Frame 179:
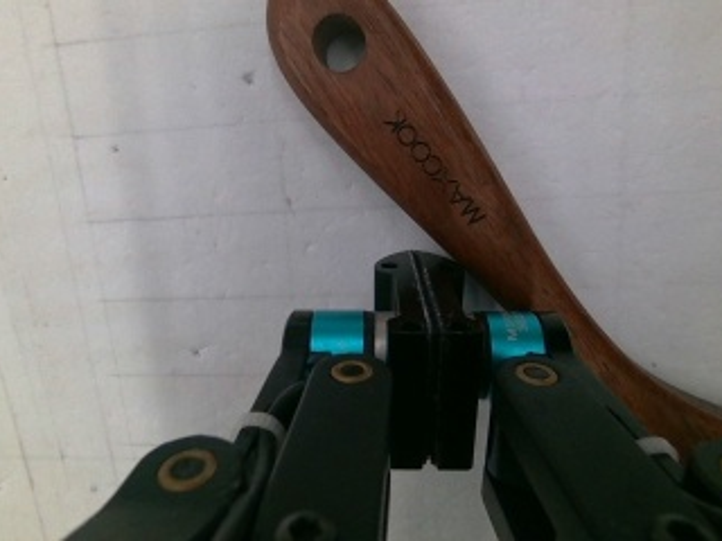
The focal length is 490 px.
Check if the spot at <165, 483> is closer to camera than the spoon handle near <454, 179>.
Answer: yep
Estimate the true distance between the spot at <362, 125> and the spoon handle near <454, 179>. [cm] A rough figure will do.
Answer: approx. 2 cm
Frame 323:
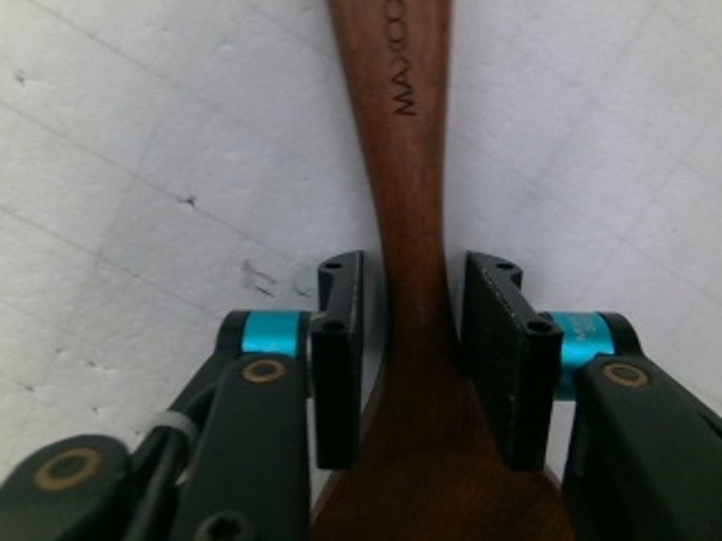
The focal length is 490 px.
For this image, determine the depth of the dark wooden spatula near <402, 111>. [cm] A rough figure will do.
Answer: approx. 8 cm
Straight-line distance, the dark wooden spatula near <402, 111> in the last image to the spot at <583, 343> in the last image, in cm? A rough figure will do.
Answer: approx. 5 cm
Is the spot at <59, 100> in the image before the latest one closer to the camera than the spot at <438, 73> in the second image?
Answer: nope
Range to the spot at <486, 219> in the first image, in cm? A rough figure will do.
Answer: approx. 9 cm
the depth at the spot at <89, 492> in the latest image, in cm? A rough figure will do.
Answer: approx. 5 cm
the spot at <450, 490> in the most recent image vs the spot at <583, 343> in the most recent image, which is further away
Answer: the spot at <450, 490> in the most recent image
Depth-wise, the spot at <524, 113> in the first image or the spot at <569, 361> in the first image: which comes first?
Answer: the spot at <569, 361> in the first image
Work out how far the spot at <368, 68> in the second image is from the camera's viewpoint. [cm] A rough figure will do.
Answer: approx. 8 cm
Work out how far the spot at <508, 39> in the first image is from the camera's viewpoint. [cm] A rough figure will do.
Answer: approx. 10 cm
